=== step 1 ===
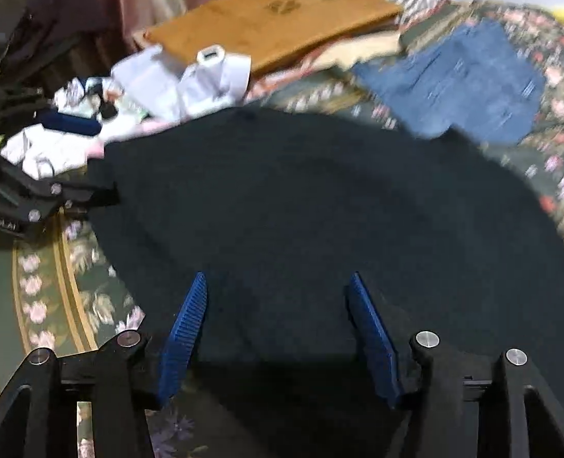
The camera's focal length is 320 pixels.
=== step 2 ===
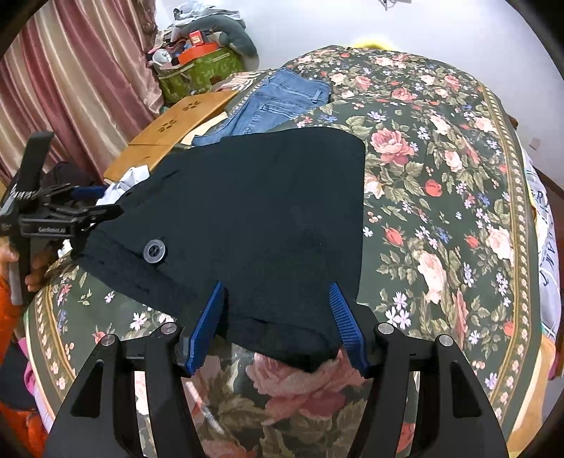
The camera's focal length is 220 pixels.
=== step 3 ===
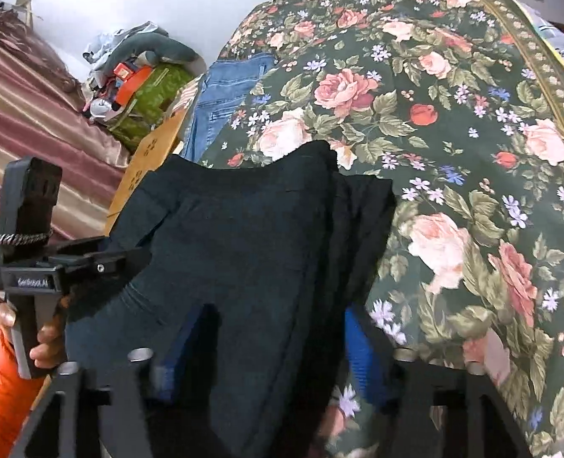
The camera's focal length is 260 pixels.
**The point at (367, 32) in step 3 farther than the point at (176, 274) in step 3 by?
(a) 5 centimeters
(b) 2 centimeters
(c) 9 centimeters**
c

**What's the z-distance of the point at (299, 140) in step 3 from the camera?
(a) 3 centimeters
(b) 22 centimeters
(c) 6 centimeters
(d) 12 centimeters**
b

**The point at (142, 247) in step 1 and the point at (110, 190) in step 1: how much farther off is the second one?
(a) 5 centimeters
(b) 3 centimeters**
b

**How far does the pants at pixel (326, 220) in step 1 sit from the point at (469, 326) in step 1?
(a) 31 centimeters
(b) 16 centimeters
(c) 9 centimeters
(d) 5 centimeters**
c

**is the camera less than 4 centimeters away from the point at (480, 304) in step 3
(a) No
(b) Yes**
a

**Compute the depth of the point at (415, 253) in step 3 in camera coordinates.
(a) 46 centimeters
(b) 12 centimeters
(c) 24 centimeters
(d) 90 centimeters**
b

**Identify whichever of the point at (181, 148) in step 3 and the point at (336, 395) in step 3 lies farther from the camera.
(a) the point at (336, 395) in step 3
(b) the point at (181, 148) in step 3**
b

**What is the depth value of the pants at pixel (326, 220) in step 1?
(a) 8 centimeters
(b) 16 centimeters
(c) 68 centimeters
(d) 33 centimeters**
b

